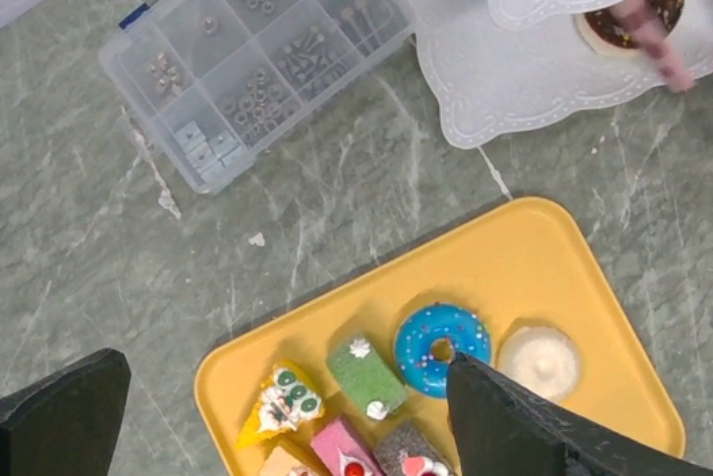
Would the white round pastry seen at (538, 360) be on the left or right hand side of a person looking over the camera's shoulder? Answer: right
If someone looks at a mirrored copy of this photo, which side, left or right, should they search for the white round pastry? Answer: left
